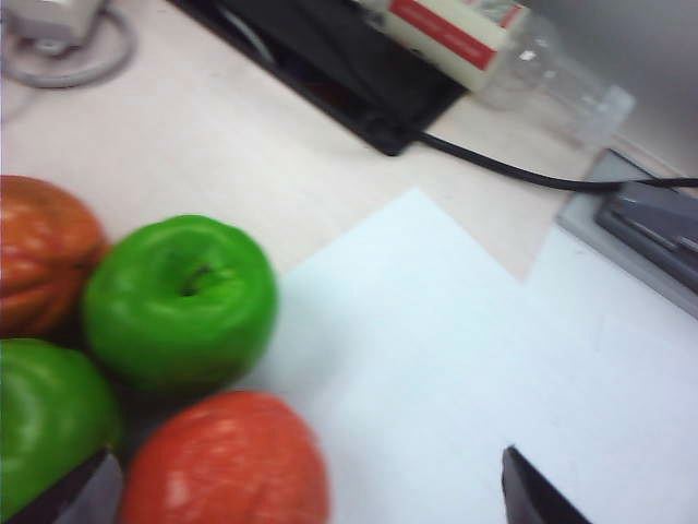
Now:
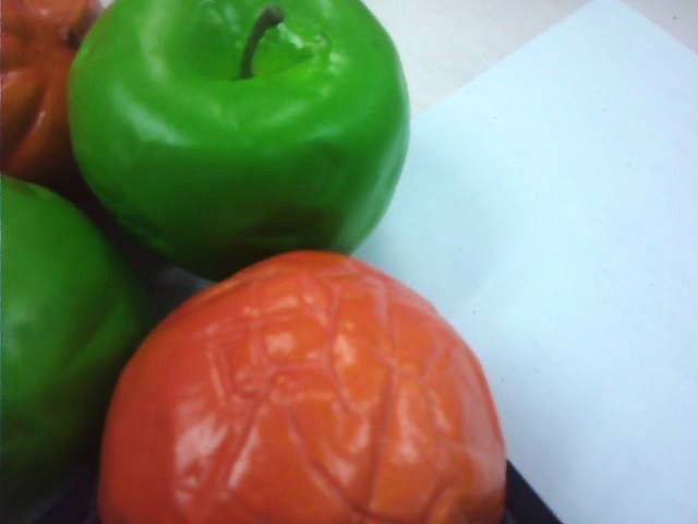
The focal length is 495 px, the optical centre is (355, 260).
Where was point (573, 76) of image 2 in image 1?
[389, 239]
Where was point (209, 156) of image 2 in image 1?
[172, 340]
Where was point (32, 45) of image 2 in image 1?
[56, 270]
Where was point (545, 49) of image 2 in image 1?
[373, 220]
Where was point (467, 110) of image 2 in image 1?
[324, 263]
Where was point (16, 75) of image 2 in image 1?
[48, 289]
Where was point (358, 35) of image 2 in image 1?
[249, 264]
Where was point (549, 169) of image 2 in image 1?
[374, 302]
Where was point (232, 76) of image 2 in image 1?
[182, 294]
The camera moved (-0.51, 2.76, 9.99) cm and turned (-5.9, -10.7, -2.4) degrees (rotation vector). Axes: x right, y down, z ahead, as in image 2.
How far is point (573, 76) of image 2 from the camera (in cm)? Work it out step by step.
Same point in image 1: (389, 239)
Lens distortion: small
Corrected for the turn = (389, 239) rotated by (5.9, 10.7, 2.4) degrees = (487, 189)
Parallax in y = 189 - 76 = 113 px
Pixels from centre = 189 - 260 = -71 px
Depth = (focal length * move down - pixels from centre * move ahead) / parallax = (495 * 2.76 - (-71) * 9.99) / 113 = (1366.2 - (-709.29)) / 113 = 2075.49 / 113 = 18.4 cm
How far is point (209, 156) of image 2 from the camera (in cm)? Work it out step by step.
Same point in image 1: (172, 340)
Lens distortion: small
Corrected for the turn = (172, 340) rotated by (5.9, 10.7, 2.4) degrees = (271, 280)
Parallax in y = 280 - 156 = 124 px
Pixels from centre = 280 - 260 = 20 px
Depth = (focal length * move down - pixels from centre * move ahead) / parallax = (495 * 2.76 - 20 * 9.99) / 124 = (1366.2 - 199.8) / 124 = 1166.4 / 124 = 9.4 cm
